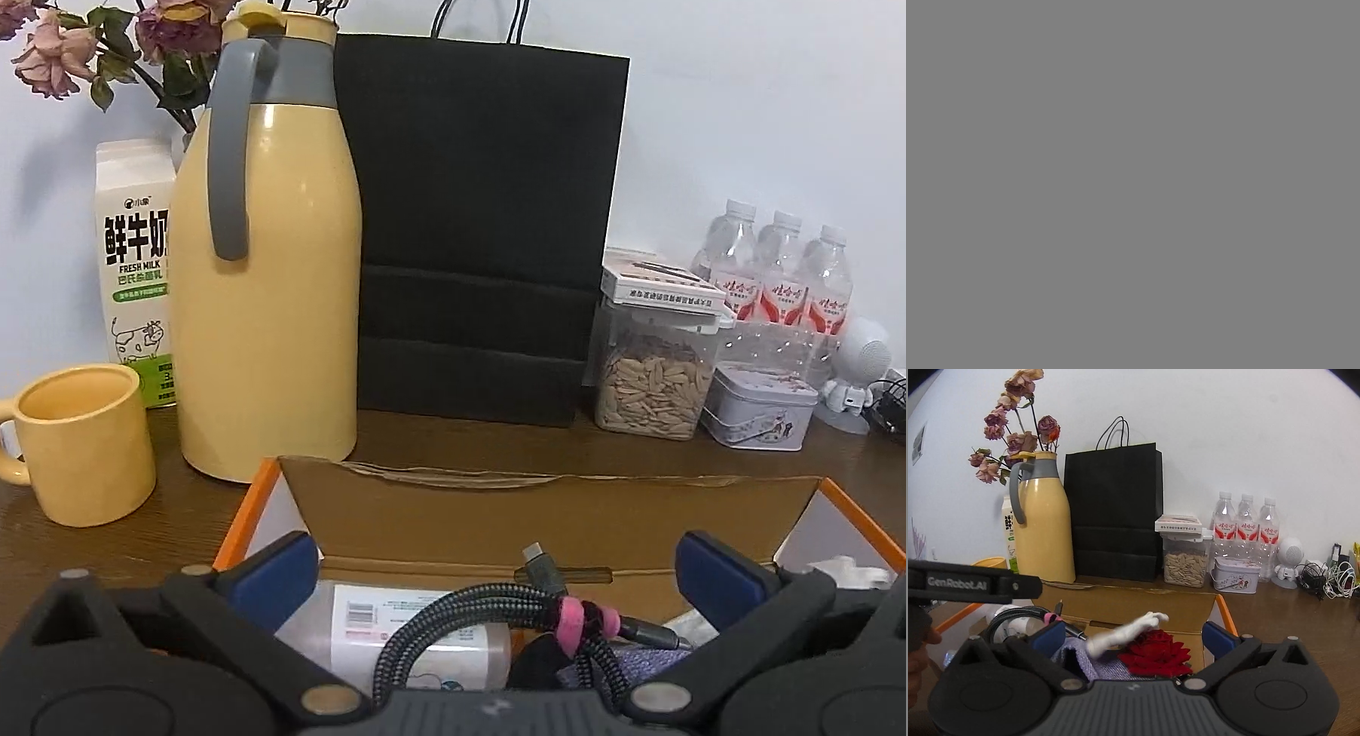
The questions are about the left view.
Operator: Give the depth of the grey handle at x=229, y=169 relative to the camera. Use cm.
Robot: ~26.6cm
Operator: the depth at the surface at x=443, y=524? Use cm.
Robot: ~29.2cm
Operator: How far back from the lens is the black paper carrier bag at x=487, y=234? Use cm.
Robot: ~45.2cm
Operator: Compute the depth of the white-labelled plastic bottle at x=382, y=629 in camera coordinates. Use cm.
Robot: ~18.1cm
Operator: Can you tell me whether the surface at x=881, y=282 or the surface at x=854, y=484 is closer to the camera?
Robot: the surface at x=854, y=484
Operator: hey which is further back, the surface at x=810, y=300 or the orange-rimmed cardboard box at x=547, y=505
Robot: the surface at x=810, y=300
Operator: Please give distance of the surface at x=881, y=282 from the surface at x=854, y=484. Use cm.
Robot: ~30.2cm
